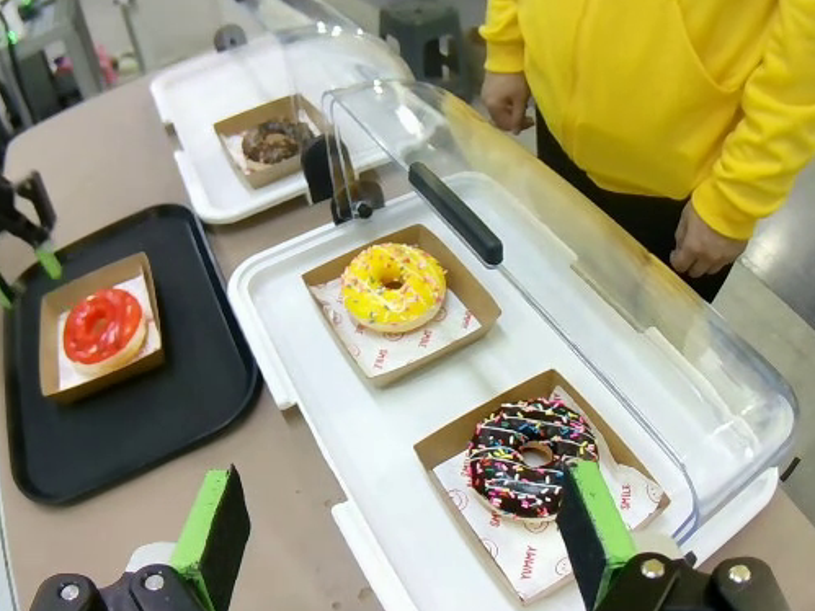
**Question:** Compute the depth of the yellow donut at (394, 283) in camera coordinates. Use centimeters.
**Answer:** 53.1 centimeters.

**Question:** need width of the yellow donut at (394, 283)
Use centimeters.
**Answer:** 9.1 centimeters.

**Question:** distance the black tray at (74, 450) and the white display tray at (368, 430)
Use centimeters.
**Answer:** 27.8 centimeters.

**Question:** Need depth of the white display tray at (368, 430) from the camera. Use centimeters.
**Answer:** 46.0 centimeters.

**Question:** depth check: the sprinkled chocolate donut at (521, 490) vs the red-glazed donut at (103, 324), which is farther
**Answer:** The red-glazed donut.

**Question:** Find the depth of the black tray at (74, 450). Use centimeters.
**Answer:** 45.5 centimeters.

